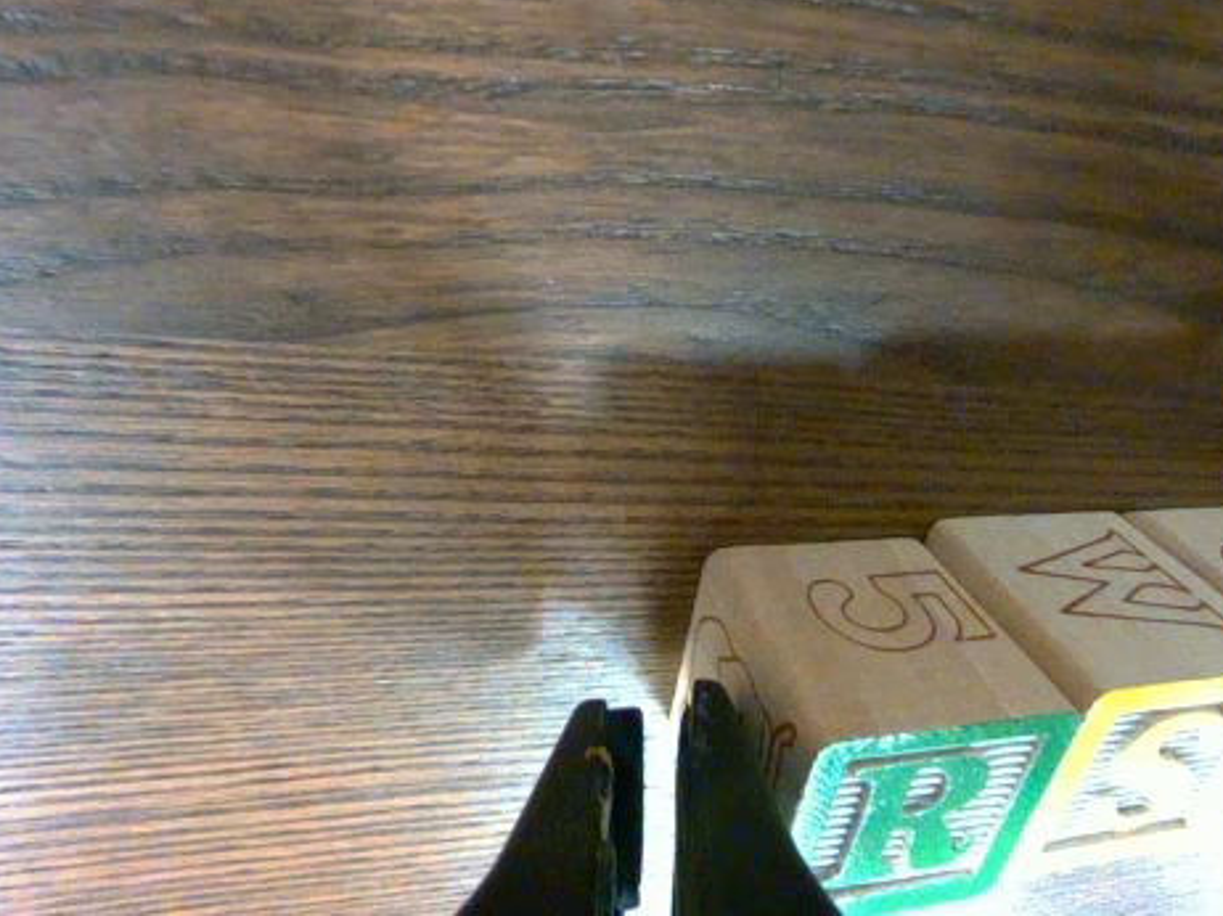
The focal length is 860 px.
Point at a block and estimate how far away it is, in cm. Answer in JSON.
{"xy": [906, 718], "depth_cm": 8.2}
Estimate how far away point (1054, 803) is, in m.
0.093
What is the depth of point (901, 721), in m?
0.082
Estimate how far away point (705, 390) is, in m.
0.093
